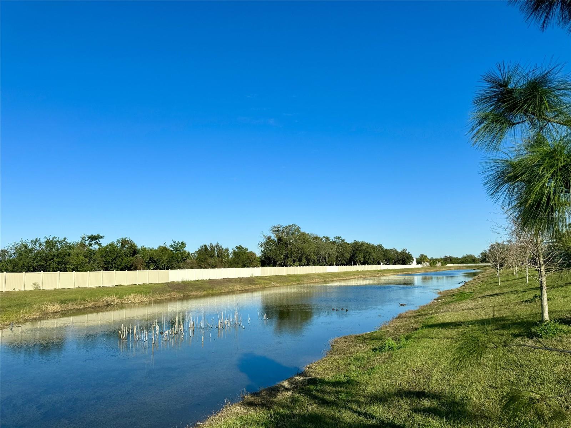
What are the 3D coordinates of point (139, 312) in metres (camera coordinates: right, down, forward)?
(-11.76, 7.99, 29.91)

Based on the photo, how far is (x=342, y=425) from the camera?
7.03 meters

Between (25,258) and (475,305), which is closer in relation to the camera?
(475,305)

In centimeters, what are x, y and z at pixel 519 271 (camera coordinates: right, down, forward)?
(2816, 694, 4462)

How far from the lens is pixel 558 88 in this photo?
140 inches

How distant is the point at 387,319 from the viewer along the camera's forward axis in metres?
25.4

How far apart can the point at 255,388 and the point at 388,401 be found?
225 inches

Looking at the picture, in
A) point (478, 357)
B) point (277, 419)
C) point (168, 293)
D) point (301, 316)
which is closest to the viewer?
point (478, 357)

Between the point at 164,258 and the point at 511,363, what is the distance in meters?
62.9

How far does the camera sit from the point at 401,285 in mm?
61312

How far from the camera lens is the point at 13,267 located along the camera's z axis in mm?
45562

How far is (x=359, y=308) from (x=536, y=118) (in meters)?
30.7

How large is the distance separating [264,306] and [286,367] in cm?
2008

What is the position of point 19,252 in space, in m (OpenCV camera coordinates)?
(-33.51, 4.88, 46.69)

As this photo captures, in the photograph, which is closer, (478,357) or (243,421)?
(478,357)

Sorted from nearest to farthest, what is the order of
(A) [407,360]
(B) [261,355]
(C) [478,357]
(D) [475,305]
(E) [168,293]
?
1. (C) [478,357]
2. (A) [407,360]
3. (B) [261,355]
4. (D) [475,305]
5. (E) [168,293]

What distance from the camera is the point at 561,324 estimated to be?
35.9ft

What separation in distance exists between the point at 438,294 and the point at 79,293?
123ft

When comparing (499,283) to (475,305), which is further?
(499,283)

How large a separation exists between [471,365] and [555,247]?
6.82ft

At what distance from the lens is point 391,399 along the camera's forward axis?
803 cm

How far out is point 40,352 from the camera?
17094mm

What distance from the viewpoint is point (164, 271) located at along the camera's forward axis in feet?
171
